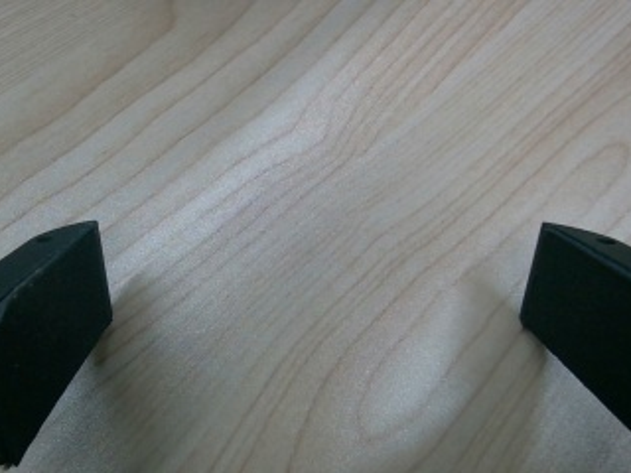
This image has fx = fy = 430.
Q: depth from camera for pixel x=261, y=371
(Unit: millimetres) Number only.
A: 73
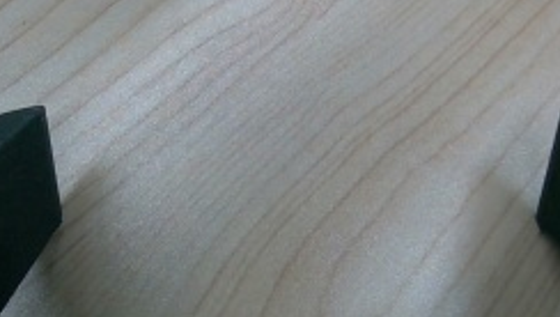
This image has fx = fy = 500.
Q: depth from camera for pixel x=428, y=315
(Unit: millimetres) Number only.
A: 76
